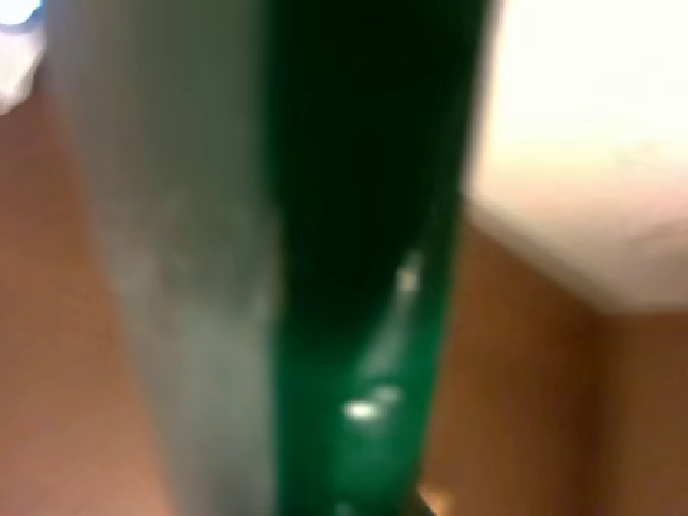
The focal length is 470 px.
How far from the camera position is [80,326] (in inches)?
12.03

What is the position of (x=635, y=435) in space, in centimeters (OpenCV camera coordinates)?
(38.9, 23.7, 64.0)

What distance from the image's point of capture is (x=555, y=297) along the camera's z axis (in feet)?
2.024

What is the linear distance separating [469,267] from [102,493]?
0.407 metres

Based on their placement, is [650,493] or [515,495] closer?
[515,495]

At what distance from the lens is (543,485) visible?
55.5 centimetres

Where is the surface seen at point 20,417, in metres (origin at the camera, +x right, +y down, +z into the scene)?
(-0.204, 0.101, 0.280)

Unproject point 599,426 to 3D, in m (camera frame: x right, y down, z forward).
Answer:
(0.340, 0.224, 0.635)

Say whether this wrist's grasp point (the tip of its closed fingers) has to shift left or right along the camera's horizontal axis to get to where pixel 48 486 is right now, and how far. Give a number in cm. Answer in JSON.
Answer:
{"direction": "left", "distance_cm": 18.3}

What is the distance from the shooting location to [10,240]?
0.947ft

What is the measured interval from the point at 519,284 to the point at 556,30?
0.325m

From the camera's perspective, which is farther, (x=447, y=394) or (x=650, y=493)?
(x=650, y=493)

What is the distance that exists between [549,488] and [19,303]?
0.581 meters

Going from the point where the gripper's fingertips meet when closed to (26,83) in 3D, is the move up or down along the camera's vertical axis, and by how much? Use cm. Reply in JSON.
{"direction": "up", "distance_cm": 14.5}

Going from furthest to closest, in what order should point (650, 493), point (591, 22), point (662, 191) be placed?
point (650, 493)
point (662, 191)
point (591, 22)

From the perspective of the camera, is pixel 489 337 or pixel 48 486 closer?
pixel 48 486

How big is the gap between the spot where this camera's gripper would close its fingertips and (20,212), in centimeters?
29.5

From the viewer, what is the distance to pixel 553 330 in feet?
1.985

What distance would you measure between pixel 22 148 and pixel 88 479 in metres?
0.225

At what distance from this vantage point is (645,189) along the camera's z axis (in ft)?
1.505

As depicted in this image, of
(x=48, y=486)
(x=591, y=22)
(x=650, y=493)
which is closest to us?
(x=48, y=486)

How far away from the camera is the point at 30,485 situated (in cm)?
27.9

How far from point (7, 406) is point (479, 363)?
433 mm

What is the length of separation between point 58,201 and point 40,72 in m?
0.089

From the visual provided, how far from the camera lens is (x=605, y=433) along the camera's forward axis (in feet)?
2.106

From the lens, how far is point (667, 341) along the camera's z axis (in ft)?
2.152

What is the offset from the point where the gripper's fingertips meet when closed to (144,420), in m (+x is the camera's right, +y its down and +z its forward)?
(-0.136, 0.081, 0.226)
